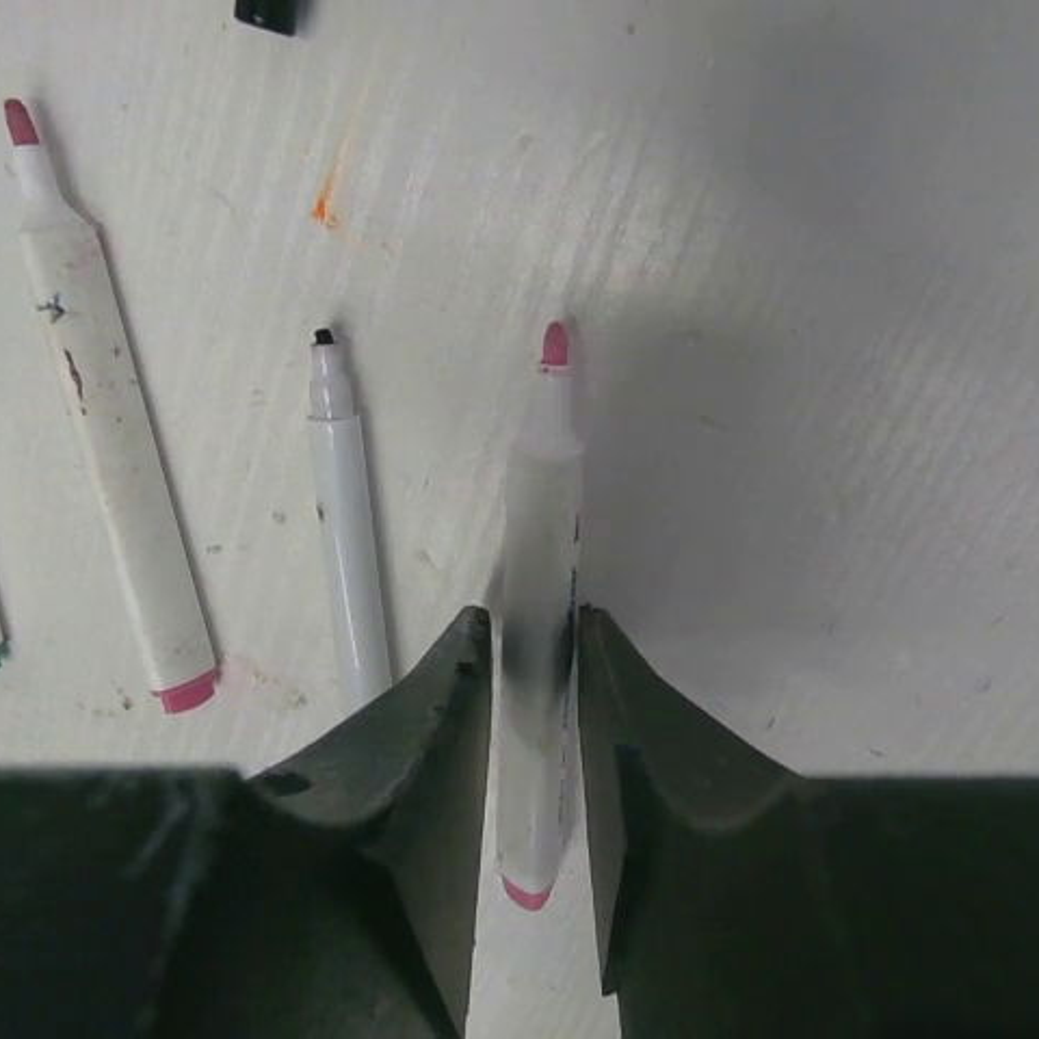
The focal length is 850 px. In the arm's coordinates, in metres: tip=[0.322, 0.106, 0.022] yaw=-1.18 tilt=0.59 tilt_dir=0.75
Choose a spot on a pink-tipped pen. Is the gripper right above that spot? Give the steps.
Pink-tipped pen: pixel (18, 120)
Going straight down, the gripper lands at: (536, 625)
Error right in the image ≈ -0.087 m
Error up in the image ≈ 0.083 m
Image right, in the arm's axes = (cos(yaw), sin(yaw)) = (cos(-1.18), sin(-1.18)) = (0.381, -0.925)
Image up, in the arm's axes = (-sin(yaw), cos(yaw)) = (0.925, 0.381)
Move = error right × image right + error up × image up = -0.087 × (0.381, -0.925) + 0.083 × (0.925, 0.381) = (0.044, 0.112) m
New position = tip + move = (0.322, 0.106) + (0.044, 0.112) = (0.366, 0.218) m
Length of the move = √(0.044² + 0.112²) = 0.120 m
Lined up (within 0.02 m)? 0.120 ≥ 0.02, so no
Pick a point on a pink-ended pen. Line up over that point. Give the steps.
Pink-ended pen: pixel (76, 304)
Going straight down, the gripper lands at: (536, 625)
Error right in the image ≈ -0.079 m
Error up in the image ≈ 0.054 m
Image right, in the arm's axes = (cos(yaw), sin(yaw)) = (cos(-1.18), sin(-1.18)) = (0.381, -0.925)
Image up, in the arm's axes = (-sin(yaw), cos(yaw)) = (0.925, 0.381)
Move = error right × image right + error up × image up = -0.079 × (0.381, -0.925) + 0.054 × (0.925, 0.381) = (0.020, 0.094) m
New position = tip + move = (0.322, 0.106) + (0.020, 0.094) = (0.342, 0.200) m
Length of the move = √(0.020² + 0.094²) = 0.096 m
Lined up already (within 0.02 m)? 0.096 ≥ 0.02, so no
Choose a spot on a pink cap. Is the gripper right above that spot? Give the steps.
Pink cap: pixel (182, 698)
Going straight down, the gripper lands at: (536, 625)
Error right in the image ≈ -0.071 m
Error up in the image ≈ -0.022 m
Image right, in the arm's axes = (cos(yaw), sin(yaw)) = (cos(-1.18), sin(-1.18)) = (0.381, -0.925)
Image up, in the arm's axes = (-sin(yaw), cos(yaw)) = (0.925, 0.381)
Move = error right × image right + error up × image up = -0.071 × (0.381, -0.925) + (-0.022) × (0.925, 0.381) = (-0.047, 0.057) m
New position = tip + move = (0.322, 0.106) + (-0.047, 0.057) = (0.275, 0.163) m
Length of the move = √((-0.047)² + 0.057²) = 0.074 m
Lined up (within 0.02 m)? 0.074 ≥ 0.02, so no
